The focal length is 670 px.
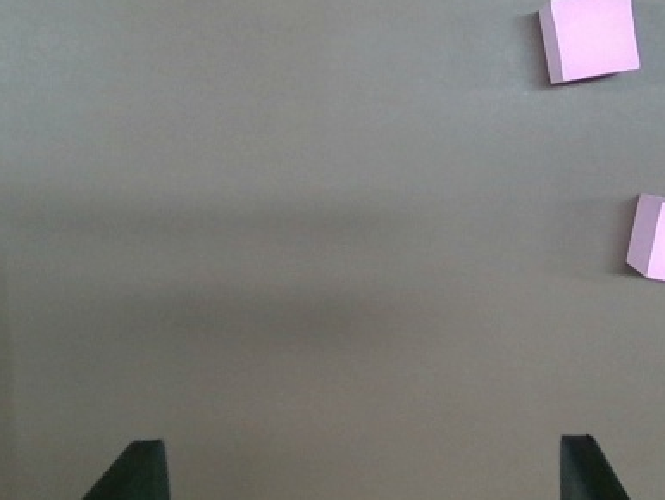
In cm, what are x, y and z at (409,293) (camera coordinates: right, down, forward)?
(7.0, 3.9, 59.7)

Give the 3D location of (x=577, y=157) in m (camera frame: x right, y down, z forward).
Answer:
(0.212, -0.079, 0.552)

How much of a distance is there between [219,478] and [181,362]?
117mm

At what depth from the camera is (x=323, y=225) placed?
0.597 metres

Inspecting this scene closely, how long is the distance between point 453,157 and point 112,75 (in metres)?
0.307

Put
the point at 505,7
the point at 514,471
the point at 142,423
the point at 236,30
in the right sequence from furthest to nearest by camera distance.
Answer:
the point at 142,423 > the point at 514,471 > the point at 236,30 > the point at 505,7

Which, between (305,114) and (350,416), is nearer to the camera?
(305,114)

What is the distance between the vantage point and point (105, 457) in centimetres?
67.2

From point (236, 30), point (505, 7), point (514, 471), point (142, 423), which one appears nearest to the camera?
point (505, 7)

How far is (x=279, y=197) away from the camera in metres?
0.598

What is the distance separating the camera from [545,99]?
1.793ft

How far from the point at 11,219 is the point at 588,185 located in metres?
0.519

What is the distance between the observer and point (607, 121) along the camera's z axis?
0.542 meters

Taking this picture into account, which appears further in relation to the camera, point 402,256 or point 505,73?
point 402,256

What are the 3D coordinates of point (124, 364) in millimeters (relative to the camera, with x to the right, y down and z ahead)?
(-190, 105, 651)

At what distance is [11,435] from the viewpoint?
68.3 centimetres

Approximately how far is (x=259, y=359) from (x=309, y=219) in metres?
0.138

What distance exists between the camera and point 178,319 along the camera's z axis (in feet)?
2.083

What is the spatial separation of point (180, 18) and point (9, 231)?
0.252 meters

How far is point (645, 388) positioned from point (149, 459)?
54.5 centimetres

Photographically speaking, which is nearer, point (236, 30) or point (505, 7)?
point (505, 7)

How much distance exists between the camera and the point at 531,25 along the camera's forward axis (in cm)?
53.6

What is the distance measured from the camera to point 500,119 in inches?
21.87
